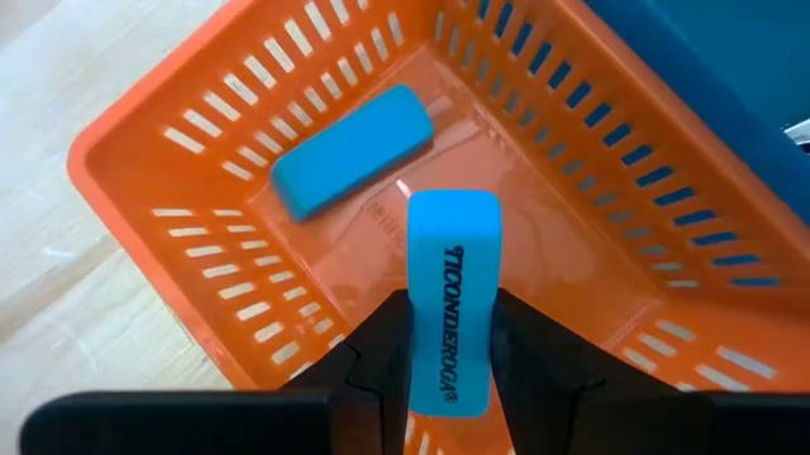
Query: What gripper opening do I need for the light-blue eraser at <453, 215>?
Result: That'd be about 18 millimetres.
